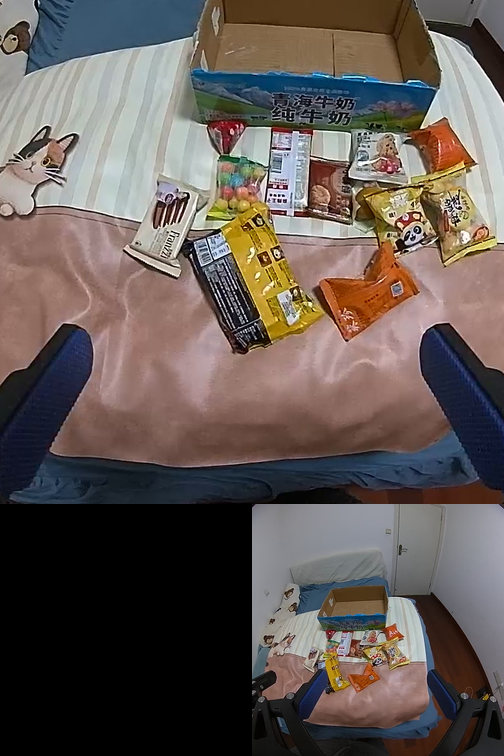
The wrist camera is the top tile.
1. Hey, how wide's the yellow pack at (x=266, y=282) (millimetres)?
About 101 millimeters.
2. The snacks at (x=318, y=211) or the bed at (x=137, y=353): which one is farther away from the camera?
The snacks.
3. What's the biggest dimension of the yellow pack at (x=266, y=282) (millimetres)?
About 152 millimeters.
